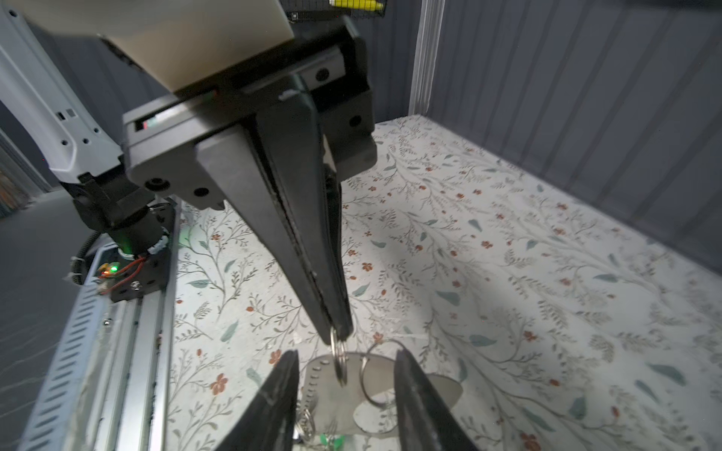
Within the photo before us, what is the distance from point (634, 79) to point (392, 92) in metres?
0.549

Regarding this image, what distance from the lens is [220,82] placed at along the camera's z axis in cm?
9.7

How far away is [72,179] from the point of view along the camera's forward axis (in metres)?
0.312

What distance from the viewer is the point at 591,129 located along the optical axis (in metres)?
0.474

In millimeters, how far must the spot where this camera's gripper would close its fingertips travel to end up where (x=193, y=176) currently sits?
93

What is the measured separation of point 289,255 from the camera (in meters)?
0.088

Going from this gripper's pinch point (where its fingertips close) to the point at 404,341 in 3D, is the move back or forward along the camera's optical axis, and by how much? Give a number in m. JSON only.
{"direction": "forward", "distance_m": 0.211}

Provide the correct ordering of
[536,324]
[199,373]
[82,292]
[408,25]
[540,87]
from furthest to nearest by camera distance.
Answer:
[408,25], [540,87], [82,292], [536,324], [199,373]

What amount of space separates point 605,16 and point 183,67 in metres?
0.638

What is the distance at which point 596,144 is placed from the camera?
473mm

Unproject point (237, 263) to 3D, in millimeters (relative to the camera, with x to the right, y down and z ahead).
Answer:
(-175, 65, 403)

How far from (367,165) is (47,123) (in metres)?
0.382

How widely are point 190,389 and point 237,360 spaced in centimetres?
5.1

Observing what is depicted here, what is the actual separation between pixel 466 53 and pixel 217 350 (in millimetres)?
817

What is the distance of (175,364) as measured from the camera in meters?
0.296

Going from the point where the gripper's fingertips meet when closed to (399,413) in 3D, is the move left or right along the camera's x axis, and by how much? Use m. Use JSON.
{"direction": "right", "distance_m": 0.019}

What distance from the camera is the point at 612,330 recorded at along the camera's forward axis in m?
0.307

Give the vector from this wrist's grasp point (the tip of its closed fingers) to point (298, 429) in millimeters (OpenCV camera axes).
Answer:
(-47, 142, 153)

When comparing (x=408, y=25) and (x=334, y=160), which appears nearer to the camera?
(x=334, y=160)

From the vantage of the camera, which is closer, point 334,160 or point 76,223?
point 334,160

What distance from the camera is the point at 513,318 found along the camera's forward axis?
322 millimetres

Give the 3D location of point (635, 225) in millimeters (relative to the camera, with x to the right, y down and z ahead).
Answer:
(509, 10, 447)

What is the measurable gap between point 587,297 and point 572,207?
0.201m

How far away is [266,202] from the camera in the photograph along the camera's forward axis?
0.088m

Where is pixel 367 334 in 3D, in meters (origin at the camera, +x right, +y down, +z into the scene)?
(0.025, 0.134, 0.315)

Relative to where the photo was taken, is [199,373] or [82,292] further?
[82,292]

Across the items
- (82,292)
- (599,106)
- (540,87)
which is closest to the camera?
(82,292)
